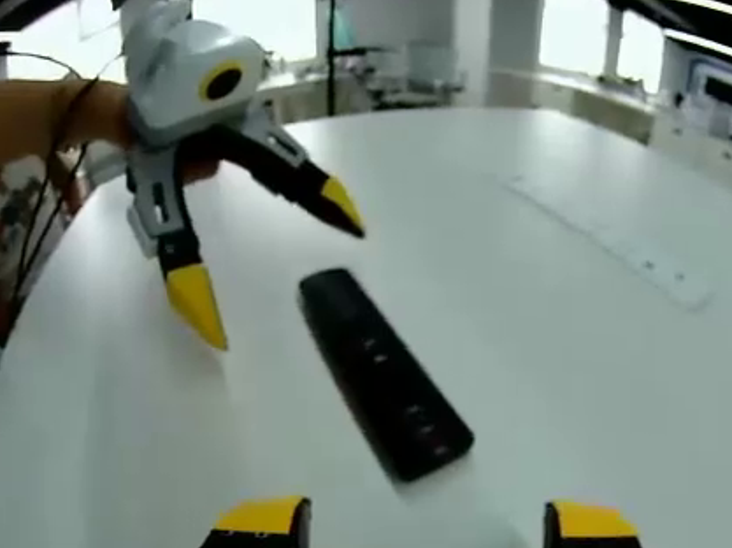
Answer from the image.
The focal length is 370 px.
**Jaw opening for the black remote control at x=409, y=422? Report lengths in millimeters.**
40

**Depth of the black remote control at x=409, y=422 from the viewer? Report lengths in millimeters.**
168

